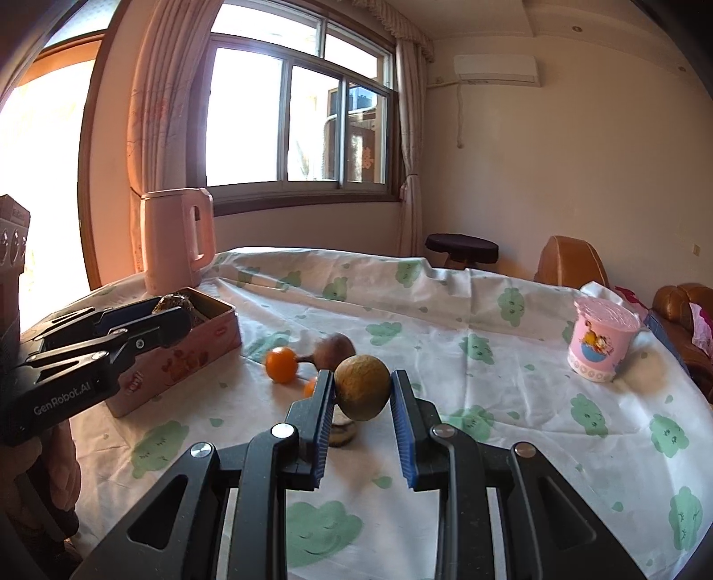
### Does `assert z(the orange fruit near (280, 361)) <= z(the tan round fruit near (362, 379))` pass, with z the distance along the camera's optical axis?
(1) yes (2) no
2

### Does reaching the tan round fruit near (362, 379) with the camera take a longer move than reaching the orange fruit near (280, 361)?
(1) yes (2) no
2

